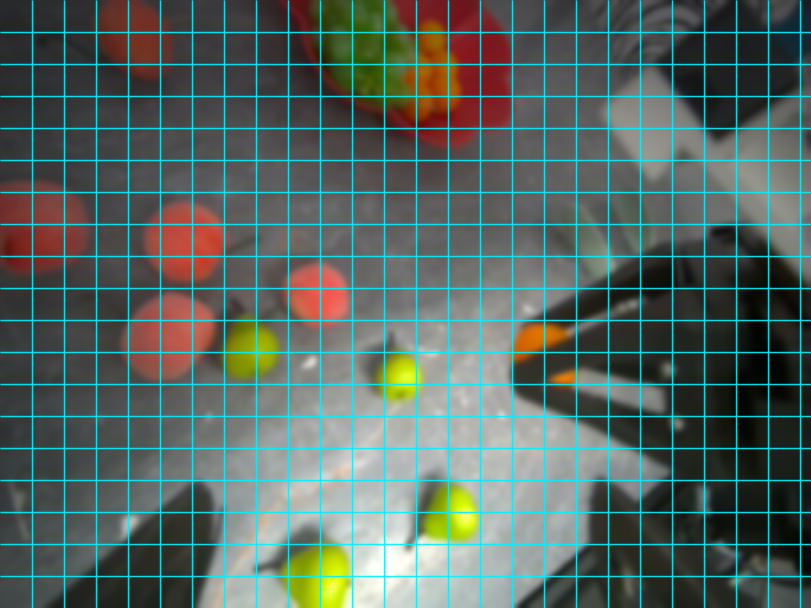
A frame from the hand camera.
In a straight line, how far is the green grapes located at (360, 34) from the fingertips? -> 298 mm.
